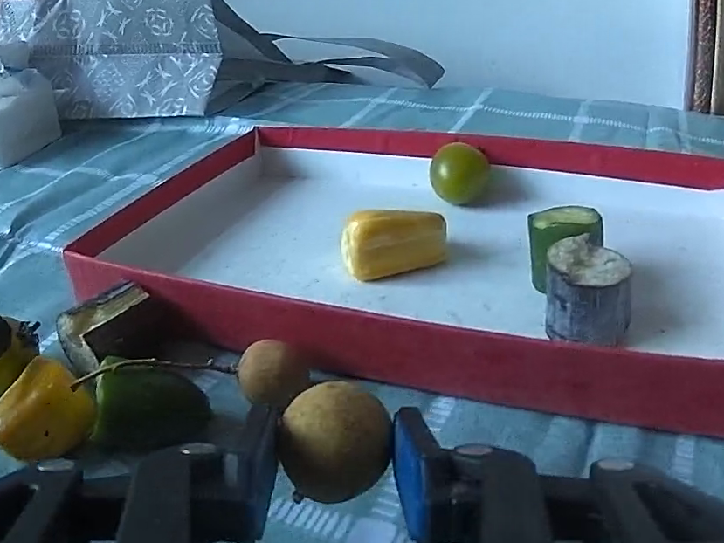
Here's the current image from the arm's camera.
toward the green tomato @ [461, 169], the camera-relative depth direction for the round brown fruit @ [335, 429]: farther
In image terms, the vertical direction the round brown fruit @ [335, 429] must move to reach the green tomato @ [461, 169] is up.
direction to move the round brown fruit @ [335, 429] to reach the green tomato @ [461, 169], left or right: right
